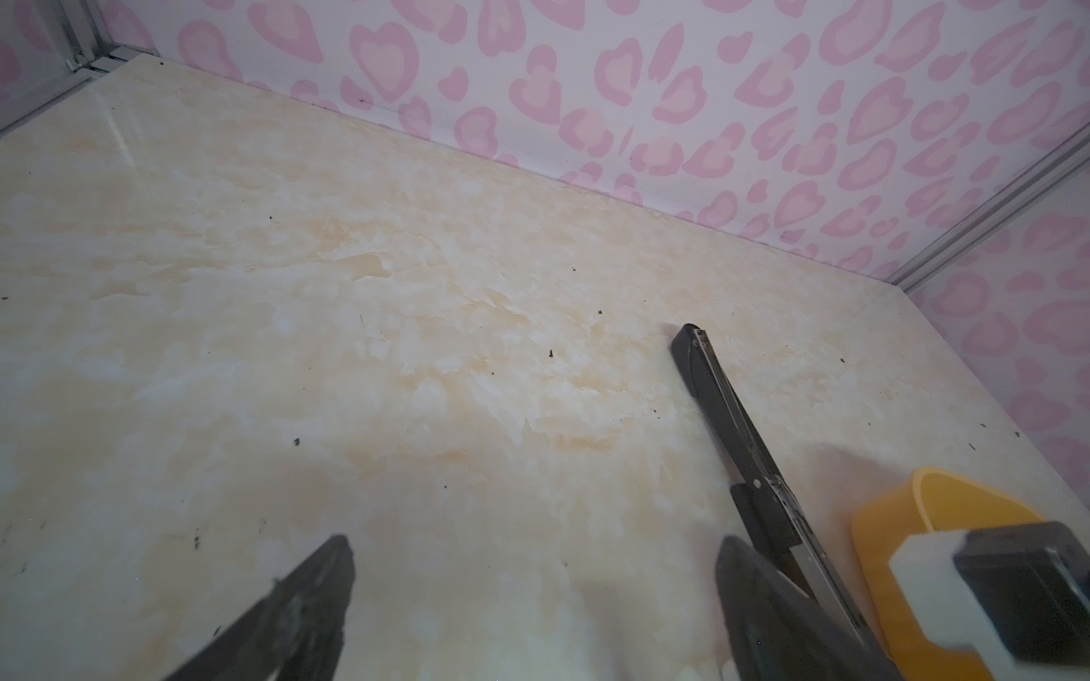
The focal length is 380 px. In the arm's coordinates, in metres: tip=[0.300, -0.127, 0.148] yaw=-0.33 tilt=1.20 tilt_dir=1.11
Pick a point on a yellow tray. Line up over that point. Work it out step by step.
Yellow tray: pixel (940, 502)
Where the gripper would land: (437, 631)
Gap right in the picture ~ 0.390 m
Gap up in the picture ~ 0.085 m
Picture right, in the arm's axes = (cos(yaw), sin(yaw)) = (cos(-0.33), sin(-0.33)) = (0.946, -0.324)
Picture up, in the arm's axes = (-sin(yaw), cos(yaw)) = (0.324, 0.946)
Move = gap right * picture right + gap up * picture up = 0.390 * (0.946, -0.324) + 0.085 * (0.324, 0.946) = (0.396, -0.046) m
New position = tip + move = (0.300, -0.127) + (0.396, -0.046) = (0.696, -0.173) m
Length of the move = sqrt(0.396**2 + (-0.046)**2) = 0.399 m
Lined up to begin with (within 0.02 m)? 0.399 >= 0.02, so no
